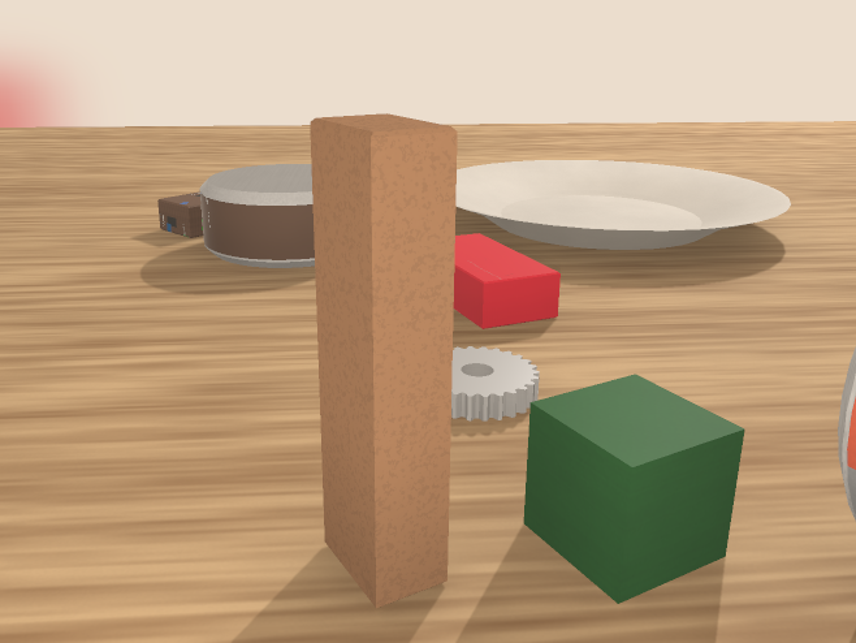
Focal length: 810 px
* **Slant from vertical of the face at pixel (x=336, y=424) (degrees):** 0
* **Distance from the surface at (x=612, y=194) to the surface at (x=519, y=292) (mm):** 231
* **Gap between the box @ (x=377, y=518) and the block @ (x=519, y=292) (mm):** 124
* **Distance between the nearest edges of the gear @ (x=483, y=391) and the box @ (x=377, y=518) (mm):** 54
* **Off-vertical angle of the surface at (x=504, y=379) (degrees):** 90
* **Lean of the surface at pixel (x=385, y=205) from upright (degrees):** 0
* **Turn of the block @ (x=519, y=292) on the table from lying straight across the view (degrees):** 66
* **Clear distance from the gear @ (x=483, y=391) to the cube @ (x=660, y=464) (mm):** 43
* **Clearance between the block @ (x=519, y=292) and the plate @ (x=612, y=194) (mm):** 26
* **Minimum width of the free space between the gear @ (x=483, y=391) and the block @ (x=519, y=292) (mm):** 35
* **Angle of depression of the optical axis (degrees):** 21
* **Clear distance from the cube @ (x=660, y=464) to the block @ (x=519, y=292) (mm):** 108
